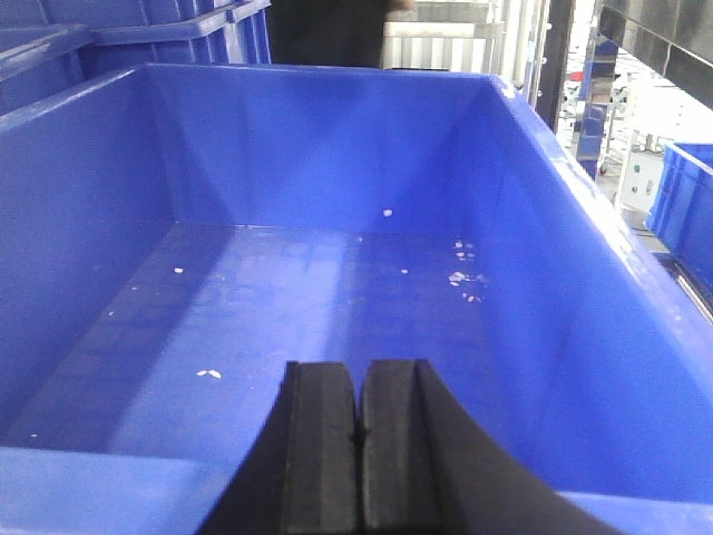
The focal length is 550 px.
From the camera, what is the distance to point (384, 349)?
1.366ft

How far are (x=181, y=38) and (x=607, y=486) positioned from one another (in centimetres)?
50.9

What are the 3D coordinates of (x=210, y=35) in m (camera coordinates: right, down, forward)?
(-0.152, -0.222, 0.579)

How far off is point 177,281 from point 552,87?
0.634 m

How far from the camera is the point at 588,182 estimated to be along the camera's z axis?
0.281 meters

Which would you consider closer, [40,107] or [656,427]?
[656,427]

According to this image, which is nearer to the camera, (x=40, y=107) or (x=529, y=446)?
(x=529, y=446)

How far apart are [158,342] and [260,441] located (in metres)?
0.360

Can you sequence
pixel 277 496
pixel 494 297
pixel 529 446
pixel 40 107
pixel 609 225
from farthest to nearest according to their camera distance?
pixel 494 297 > pixel 40 107 > pixel 529 446 > pixel 609 225 > pixel 277 496

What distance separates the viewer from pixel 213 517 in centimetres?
6.9

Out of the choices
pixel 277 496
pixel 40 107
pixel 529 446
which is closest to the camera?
pixel 277 496

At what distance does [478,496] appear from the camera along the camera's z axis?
2.76 inches

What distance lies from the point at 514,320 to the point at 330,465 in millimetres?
308

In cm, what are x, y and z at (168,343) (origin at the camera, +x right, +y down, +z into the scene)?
(-14.1, 7.2, 41.8)

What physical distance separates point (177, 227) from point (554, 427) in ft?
1.412

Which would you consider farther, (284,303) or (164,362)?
(284,303)

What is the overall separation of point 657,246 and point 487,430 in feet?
2.601

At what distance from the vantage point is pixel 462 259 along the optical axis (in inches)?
21.11

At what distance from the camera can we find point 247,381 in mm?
383

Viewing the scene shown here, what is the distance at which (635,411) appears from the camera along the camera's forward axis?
0.194m

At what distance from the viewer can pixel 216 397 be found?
1.215ft

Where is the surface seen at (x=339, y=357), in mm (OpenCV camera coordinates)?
(-13, 81, 408)

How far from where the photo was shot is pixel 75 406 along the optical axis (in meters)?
0.362
